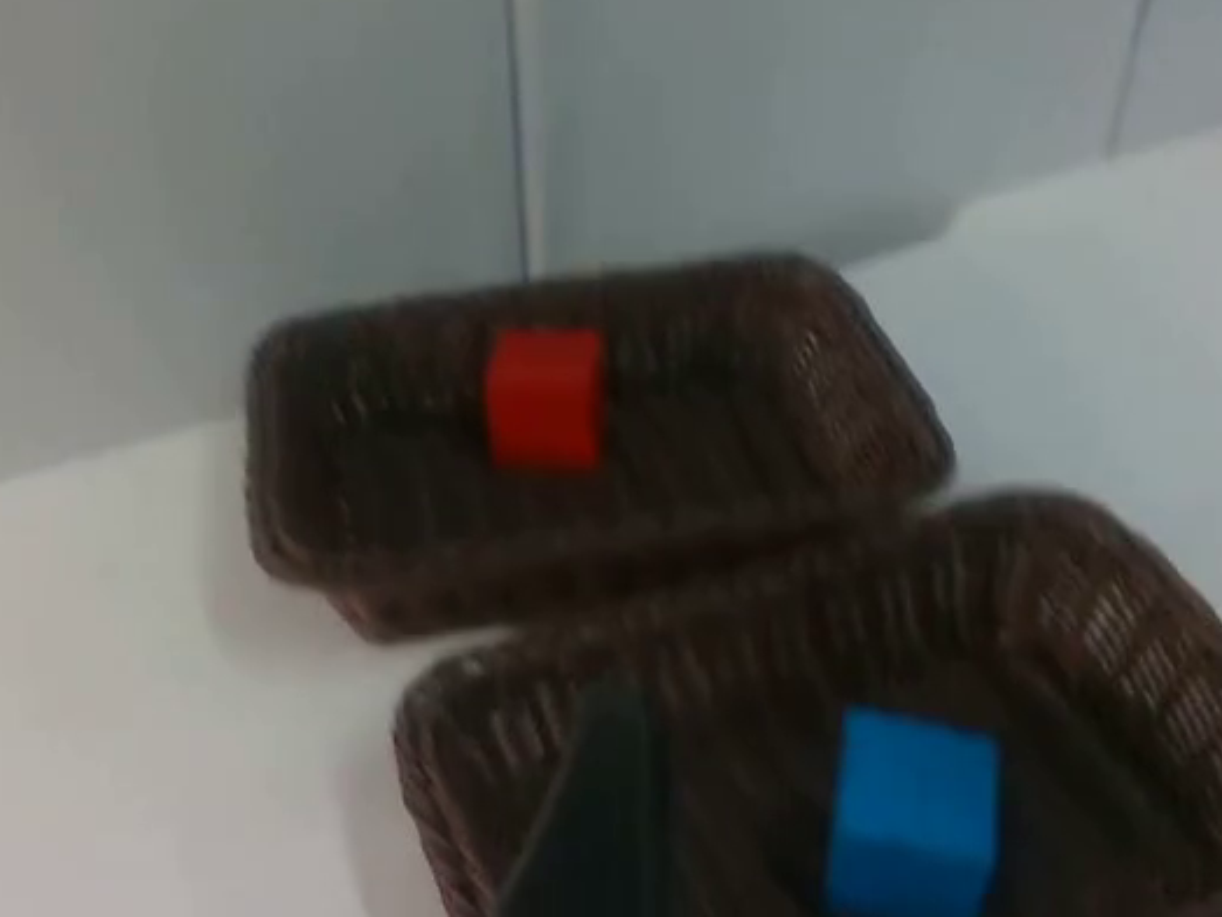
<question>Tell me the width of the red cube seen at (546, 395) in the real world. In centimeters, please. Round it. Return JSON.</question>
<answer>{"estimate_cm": 5}</answer>
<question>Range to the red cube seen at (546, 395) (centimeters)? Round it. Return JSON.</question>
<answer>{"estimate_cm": 65}</answer>
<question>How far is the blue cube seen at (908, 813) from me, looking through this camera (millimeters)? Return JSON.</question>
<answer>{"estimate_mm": 462}</answer>
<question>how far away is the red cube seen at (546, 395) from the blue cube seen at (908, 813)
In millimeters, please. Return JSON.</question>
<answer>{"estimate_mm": 254}</answer>
